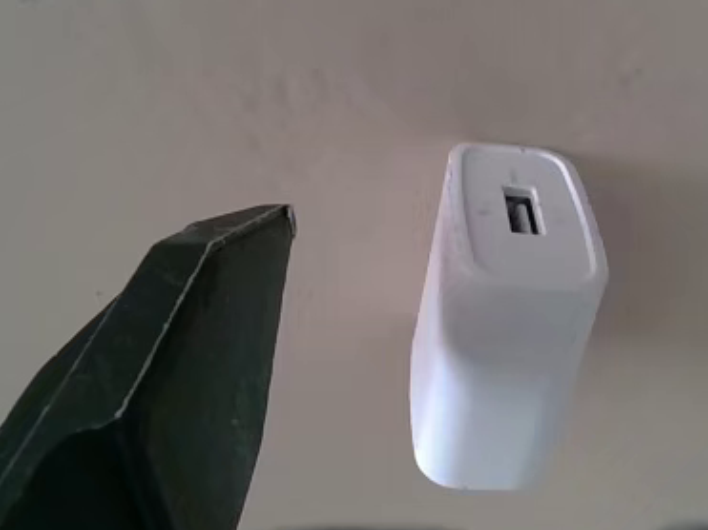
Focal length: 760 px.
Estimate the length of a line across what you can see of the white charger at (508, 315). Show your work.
Actual size ~ 5.5 cm
Opposite edges: (476, 488), (540, 149)
Size in pixels = sqrt((540 - 476)**2 + (488 - 149)**2) = 345 px
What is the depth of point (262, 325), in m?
0.09
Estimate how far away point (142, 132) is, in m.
0.13
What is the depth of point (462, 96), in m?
0.13
